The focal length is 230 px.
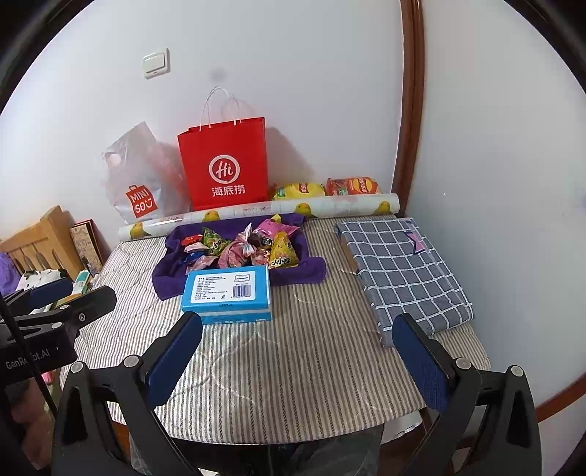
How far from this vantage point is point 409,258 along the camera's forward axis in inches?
18.82

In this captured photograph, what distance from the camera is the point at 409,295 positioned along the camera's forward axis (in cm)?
39.7

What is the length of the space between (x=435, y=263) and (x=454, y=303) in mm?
116

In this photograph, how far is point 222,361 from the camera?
0.324 meters

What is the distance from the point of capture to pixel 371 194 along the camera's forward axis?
0.638 m

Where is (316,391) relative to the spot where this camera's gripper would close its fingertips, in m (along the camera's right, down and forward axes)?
(0.026, 0.177, 0.161)

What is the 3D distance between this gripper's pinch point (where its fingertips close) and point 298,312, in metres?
0.286

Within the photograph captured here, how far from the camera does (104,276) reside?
457mm

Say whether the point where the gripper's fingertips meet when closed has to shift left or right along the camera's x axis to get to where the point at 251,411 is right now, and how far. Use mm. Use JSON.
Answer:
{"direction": "left", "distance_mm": 69}

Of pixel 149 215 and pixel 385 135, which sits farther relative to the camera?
pixel 385 135

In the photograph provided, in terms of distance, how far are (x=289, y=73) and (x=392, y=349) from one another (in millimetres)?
712

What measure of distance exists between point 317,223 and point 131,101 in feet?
2.333

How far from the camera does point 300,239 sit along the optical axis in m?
0.514

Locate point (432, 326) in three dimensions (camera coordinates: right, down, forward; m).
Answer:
(0.242, 0.138, 0.337)

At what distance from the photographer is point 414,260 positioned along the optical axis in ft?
1.554

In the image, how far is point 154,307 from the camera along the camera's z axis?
1.307 feet

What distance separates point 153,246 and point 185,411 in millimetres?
463

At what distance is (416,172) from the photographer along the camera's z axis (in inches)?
26.61

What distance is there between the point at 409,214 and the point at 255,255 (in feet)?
1.968

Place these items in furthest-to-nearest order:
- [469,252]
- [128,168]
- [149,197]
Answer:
[149,197], [469,252], [128,168]

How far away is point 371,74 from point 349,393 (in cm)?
79.9

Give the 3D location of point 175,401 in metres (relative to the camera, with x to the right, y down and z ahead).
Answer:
(-0.192, 0.240, 0.258)

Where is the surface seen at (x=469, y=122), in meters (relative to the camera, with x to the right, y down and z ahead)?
(0.440, -0.325, 0.382)

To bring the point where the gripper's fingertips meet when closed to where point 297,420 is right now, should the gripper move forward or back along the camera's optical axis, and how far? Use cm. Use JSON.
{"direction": "forward", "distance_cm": 12.5}

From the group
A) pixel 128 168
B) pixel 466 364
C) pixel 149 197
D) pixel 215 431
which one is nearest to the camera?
pixel 466 364

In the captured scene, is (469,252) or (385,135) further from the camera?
(385,135)

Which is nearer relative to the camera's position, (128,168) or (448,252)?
(128,168)
